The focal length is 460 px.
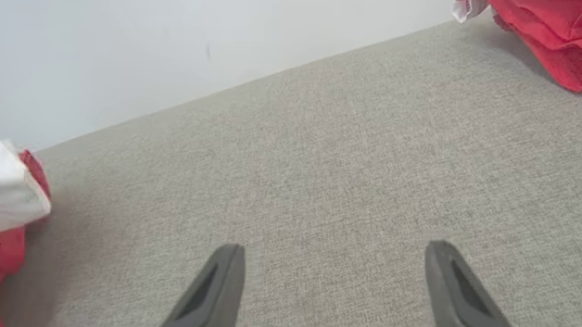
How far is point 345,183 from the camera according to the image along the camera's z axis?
0.223 metres

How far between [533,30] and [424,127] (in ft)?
0.282

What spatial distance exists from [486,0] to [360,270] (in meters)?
0.222

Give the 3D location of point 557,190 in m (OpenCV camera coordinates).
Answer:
(0.109, 0.010, 0.174)

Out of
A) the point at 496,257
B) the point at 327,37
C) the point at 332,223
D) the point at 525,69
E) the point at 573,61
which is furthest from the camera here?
the point at 327,37

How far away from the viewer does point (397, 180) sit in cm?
21.2

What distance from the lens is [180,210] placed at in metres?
0.252

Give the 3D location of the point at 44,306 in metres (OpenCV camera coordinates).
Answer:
(-0.117, 0.068, 0.222)

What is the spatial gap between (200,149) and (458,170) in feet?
0.565

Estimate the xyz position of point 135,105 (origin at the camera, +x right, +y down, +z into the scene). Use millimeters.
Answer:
(-190, -70, 616)

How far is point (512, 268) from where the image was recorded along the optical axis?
15.1 cm

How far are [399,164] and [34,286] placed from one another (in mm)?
194

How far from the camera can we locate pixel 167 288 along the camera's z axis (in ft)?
0.664

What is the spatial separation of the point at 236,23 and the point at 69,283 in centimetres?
40.5

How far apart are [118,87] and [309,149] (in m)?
0.417

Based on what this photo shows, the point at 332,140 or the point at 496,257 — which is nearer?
the point at 496,257

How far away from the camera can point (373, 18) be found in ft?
1.822

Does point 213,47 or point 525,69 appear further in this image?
point 213,47

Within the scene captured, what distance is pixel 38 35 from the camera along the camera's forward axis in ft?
1.915

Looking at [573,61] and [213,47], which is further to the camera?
[213,47]

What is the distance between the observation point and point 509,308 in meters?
0.139

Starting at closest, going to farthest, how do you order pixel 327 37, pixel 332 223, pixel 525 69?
pixel 332 223
pixel 525 69
pixel 327 37

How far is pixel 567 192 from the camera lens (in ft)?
0.562
